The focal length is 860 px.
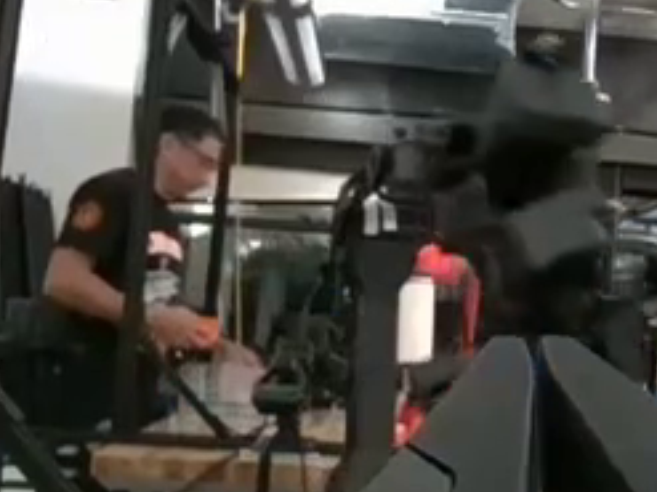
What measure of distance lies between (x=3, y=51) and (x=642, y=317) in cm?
67.8

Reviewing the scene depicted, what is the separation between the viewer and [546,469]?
94 mm

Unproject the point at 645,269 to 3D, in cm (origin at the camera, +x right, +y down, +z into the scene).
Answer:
(17.2, 1.3, 45.4)

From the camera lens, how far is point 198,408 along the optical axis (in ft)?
7.29

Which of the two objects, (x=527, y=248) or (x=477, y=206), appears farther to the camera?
(x=477, y=206)

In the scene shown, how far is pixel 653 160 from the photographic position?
5088mm

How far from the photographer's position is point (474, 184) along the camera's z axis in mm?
496

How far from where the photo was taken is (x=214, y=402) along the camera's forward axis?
2.22 metres

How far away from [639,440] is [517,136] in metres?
0.40

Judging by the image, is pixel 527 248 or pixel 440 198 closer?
pixel 527 248

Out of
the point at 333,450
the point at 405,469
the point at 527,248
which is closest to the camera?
the point at 405,469

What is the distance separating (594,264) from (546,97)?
9.9 cm

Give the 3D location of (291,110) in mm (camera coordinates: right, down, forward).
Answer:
(-213, -852, 5559)

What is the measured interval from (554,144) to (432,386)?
14.6 centimetres

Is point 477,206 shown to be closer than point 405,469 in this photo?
No

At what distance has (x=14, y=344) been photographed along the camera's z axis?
7.644 feet

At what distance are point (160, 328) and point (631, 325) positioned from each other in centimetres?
188.2

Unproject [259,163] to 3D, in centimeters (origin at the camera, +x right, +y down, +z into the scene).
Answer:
(-40.4, -51.1, 551.4)

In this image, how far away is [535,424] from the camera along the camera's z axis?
0.09 meters

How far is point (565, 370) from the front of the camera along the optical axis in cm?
9.1

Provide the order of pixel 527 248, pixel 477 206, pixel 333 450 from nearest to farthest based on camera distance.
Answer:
1. pixel 527 248
2. pixel 477 206
3. pixel 333 450

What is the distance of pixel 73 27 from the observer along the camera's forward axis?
456.6 centimetres

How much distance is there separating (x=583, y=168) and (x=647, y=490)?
1.399 feet
